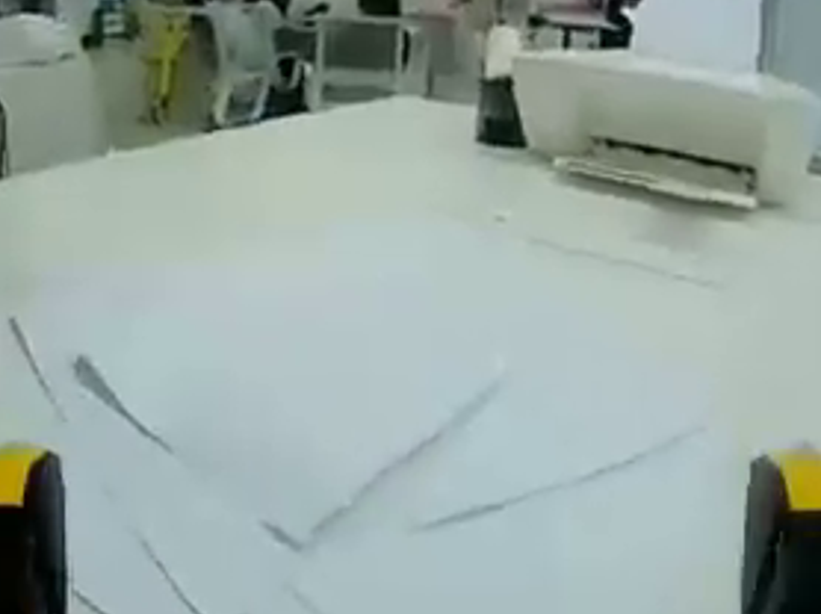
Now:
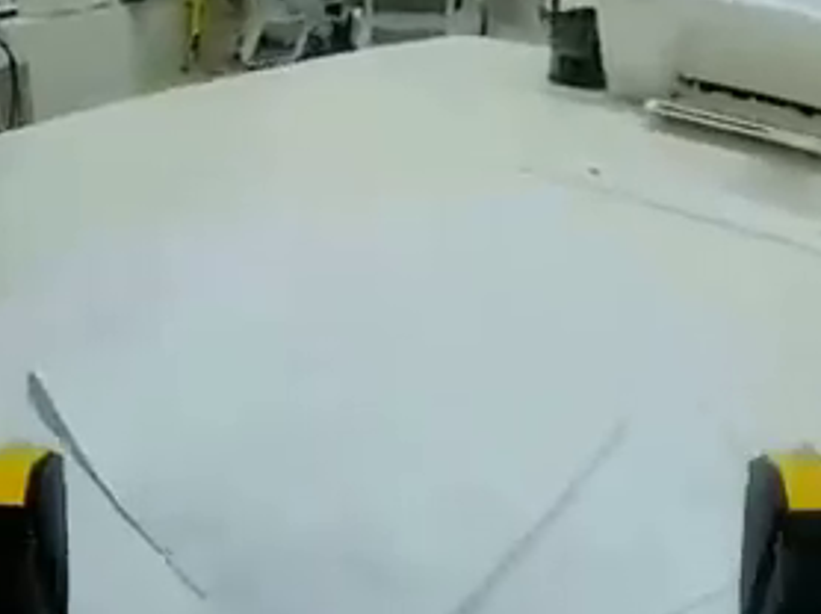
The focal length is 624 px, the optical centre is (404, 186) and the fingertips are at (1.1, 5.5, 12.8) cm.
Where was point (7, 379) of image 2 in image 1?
[56, 367]
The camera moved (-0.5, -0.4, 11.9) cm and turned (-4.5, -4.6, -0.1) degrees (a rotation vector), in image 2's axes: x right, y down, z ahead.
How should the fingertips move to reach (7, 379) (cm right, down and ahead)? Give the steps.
Match in image 1: (56, 367)
Lens distortion: too large to triangulate
Depth ≈ 21.9 cm
Right of the camera ≈ -17.0 cm
Down from the camera ≈ 8.3 cm
From the fingertips = (right, down, depth) - fingertips = (-17.0, 8.3, 21.9) - (1.1, 5.5, 12.8) = (-18.1, 2.8, 9.1) cm
Is that point where the fingertips would close? no
